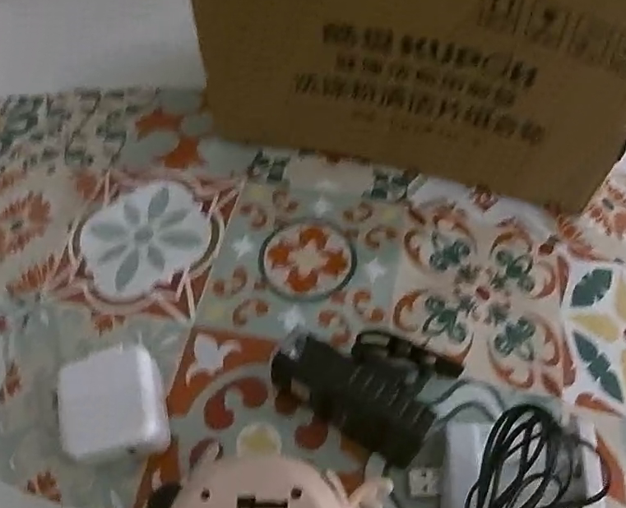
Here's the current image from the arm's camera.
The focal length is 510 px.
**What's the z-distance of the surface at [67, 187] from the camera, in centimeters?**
Maybe 30.2 cm.

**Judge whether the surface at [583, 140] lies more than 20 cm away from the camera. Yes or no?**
yes

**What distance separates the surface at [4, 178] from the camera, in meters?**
Approximately 0.314 m.

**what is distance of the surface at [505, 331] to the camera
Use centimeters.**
Roughly 24.1 cm.

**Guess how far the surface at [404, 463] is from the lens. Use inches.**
7.6 in from the camera.

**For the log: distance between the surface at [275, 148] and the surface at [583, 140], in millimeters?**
Close to 181 mm.

